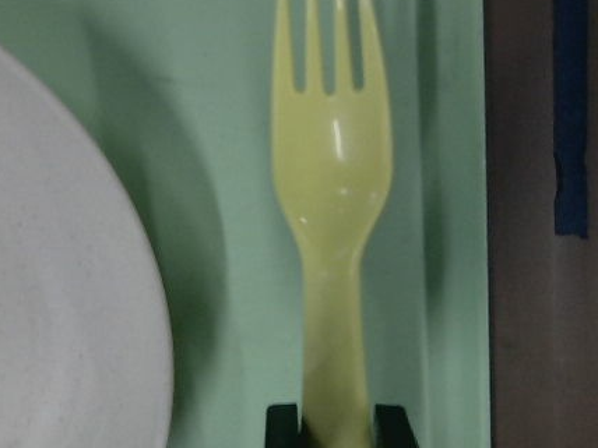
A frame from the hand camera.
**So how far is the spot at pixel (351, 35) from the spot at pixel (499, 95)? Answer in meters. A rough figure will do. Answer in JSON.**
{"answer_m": 0.05}

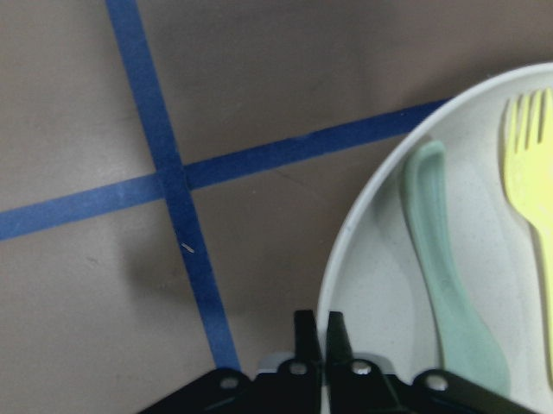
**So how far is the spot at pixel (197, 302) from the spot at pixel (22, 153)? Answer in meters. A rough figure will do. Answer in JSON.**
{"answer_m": 0.09}

